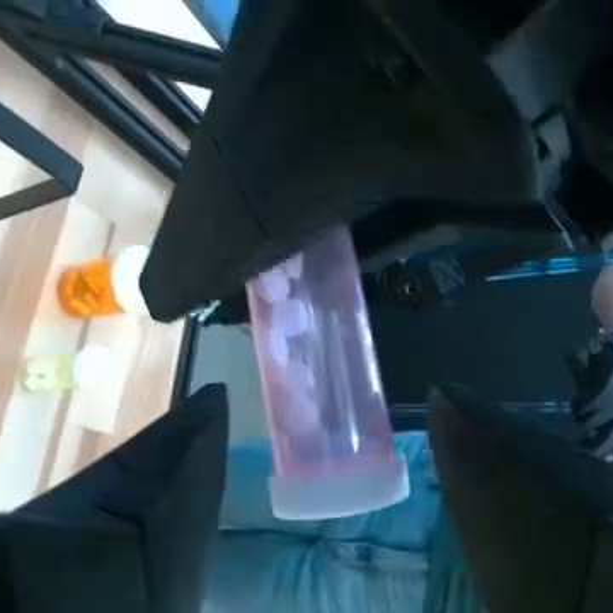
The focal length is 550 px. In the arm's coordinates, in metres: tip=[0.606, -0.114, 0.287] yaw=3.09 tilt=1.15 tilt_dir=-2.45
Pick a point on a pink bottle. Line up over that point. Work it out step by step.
Pink bottle: pixel (343, 475)
Spot straight below the gripper: (328, 407)
Error right in the picture ≈ -0.007 m (measured in the arm's xy plane; from this camera angle, the point appears right of the landing spot)
Error up in the picture ≈ -0.012 m
Picture right, in the arm's axes = (cos(yaw), sin(yaw)) = (cos(3.09), sin(3.09)) = (-0.999, 0.052)
Picture up, in the arm's axes = (-sin(yaw), cos(yaw)) = (-0.052, -0.999)
Move = error right * picture right + error up * picture up = -0.007 * (-0.999, 0.052) + (-0.012) * (-0.052, -0.999) = (0.008, 0.012) m
Goal = tip + move = (0.606, -0.114) + (0.008, 0.012) = (0.614, -0.102) m
Distance to move = sqrt(0.008^2 + 0.012^2) = 0.014 m
Lined up already (within 0.02 m)? 0.014 < 0.02, so yes
